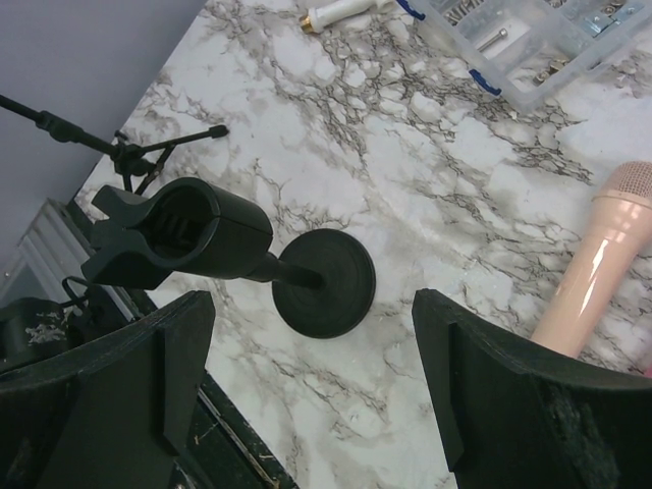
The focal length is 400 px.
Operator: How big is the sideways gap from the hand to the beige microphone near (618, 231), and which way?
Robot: Right 8.4 inches.
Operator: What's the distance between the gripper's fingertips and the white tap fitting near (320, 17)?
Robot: 16.3 inches.
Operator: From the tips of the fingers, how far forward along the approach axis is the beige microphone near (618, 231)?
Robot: 4.2 inches.
